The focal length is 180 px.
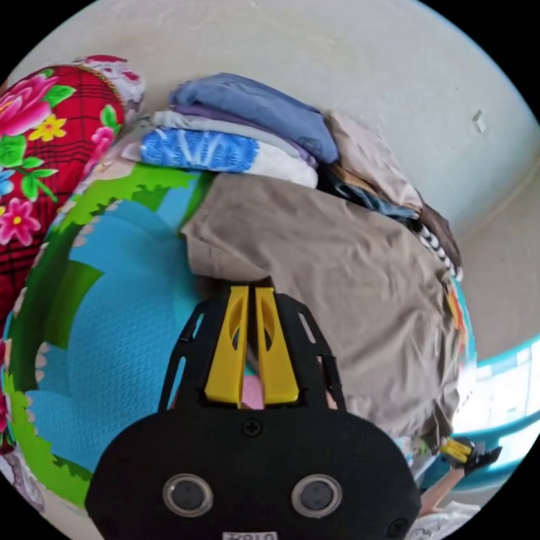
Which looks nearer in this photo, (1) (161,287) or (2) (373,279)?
(1) (161,287)

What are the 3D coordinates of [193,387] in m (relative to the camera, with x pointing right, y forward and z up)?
(-0.029, 0.055, -0.044)

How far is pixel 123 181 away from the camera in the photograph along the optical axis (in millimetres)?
270

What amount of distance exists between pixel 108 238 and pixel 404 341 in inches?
23.53

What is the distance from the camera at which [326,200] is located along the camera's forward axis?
434 millimetres

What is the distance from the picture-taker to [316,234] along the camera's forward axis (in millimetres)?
371

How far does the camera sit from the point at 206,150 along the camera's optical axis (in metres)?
0.312

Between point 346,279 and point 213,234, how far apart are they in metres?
0.260

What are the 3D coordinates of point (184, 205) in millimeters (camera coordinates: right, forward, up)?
(-154, 296, 120)

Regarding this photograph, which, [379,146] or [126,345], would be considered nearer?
[126,345]

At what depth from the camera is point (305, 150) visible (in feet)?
1.302

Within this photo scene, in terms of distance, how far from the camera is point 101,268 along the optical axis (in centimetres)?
18.4

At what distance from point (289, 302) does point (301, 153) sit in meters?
0.435

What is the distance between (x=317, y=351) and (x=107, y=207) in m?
0.375

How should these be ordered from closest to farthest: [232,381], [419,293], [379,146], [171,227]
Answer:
[232,381] → [171,227] → [419,293] → [379,146]

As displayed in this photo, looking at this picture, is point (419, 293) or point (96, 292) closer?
point (96, 292)

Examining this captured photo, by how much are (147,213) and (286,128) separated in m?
0.344

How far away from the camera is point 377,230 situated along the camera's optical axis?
45.2 centimetres

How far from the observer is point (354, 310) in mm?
310

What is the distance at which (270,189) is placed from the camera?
15.16 inches

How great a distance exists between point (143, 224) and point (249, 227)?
0.597 ft

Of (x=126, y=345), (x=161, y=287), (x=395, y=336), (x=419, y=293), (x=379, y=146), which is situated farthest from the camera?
(x=379, y=146)

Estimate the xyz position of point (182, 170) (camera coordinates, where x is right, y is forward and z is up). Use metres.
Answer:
(-0.193, 0.345, 0.229)
